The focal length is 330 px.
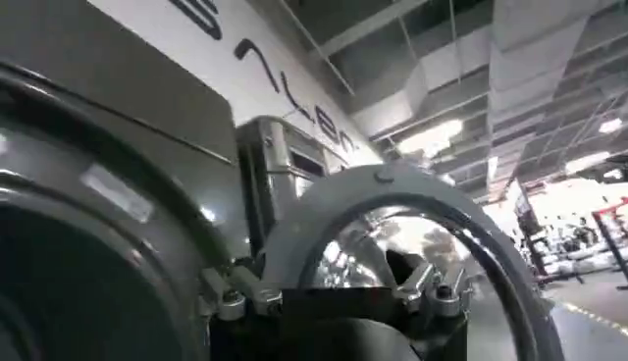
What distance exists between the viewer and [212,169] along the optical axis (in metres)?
0.491

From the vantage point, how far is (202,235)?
0.416 metres

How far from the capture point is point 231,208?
1.639 feet

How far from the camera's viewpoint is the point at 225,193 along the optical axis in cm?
49.9

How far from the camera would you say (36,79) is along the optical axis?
0.293 meters

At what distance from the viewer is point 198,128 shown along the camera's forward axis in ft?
1.609

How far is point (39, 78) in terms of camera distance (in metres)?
0.296

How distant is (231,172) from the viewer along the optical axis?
20.96 inches
